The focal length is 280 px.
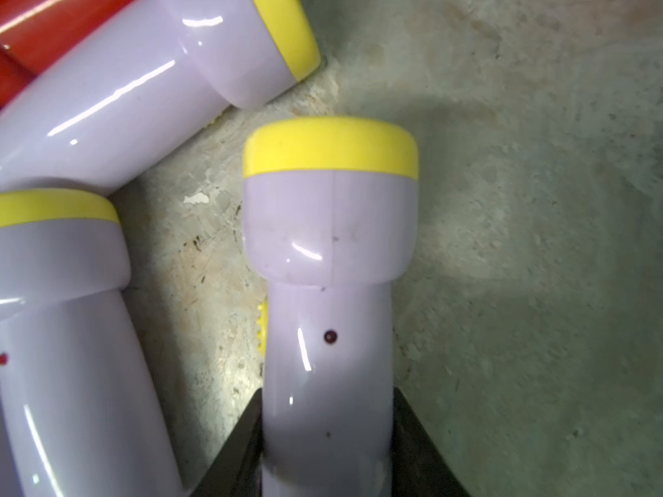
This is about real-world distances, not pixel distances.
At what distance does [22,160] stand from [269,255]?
9.3 centimetres

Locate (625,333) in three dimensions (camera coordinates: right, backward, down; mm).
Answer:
(96, -95, 26)

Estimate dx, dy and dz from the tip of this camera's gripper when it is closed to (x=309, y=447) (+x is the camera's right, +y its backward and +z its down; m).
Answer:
(-0.003, 0.025, -0.003)

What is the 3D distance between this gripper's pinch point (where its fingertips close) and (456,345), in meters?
0.050

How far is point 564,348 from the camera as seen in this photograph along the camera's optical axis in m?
0.097

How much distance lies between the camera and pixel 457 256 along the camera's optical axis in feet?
0.333

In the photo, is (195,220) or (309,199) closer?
(309,199)

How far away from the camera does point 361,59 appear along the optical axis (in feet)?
0.353

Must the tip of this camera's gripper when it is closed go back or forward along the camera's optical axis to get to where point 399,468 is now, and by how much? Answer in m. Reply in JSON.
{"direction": "back", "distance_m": 0.019}

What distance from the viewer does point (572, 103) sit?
9.9cm

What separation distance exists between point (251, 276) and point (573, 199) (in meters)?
0.118

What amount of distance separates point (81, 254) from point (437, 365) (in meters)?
0.126

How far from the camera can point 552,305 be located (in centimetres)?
9.7

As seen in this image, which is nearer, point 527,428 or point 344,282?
point 344,282

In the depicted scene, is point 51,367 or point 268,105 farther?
point 268,105

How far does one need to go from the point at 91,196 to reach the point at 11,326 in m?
0.043

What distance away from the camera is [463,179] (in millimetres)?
102

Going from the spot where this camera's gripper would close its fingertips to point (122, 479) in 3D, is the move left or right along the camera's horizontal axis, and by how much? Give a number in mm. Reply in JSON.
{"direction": "left", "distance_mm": 62}

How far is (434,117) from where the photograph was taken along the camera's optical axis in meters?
0.104

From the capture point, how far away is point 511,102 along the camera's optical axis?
10.1 centimetres

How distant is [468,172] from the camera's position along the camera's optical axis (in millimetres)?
102

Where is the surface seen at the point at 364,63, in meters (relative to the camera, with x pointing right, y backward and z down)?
(0.012, -0.107, -0.067)

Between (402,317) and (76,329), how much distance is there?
0.355 feet

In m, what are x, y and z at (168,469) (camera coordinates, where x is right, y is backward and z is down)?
(-0.057, -0.095, 0.071)

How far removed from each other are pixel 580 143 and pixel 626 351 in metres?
0.066
